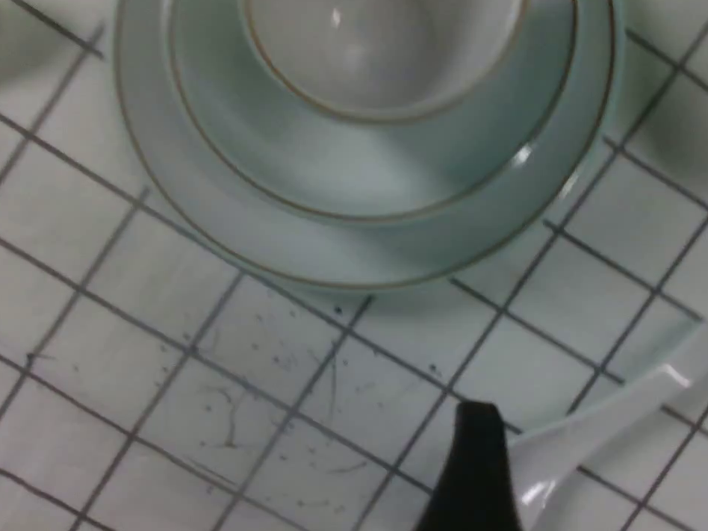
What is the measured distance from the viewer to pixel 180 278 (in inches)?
10.56

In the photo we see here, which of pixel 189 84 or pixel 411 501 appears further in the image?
pixel 411 501

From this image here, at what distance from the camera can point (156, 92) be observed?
25.0cm

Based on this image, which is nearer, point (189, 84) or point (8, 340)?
point (189, 84)

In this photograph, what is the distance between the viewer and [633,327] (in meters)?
0.264

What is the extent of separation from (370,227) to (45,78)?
0.433 ft

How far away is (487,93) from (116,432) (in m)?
0.193

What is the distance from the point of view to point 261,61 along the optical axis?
0.249 meters

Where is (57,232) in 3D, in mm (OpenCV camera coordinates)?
(-111, -12, 268)

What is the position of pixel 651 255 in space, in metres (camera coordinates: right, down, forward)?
(0.119, -0.004, 0.262)

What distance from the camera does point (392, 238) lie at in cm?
25.2

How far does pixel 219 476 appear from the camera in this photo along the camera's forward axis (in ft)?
0.893

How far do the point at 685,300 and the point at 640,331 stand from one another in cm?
2.2

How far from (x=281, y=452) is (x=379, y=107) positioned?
0.459ft

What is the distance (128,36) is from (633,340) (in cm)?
22.0

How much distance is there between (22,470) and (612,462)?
0.765 ft

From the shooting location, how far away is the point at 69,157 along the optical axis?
0.266m

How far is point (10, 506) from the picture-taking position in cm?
27.5

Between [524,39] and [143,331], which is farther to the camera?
[143,331]

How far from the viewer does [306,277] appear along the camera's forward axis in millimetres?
248

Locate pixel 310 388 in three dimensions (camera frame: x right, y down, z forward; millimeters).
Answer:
(-17, 49, 270)
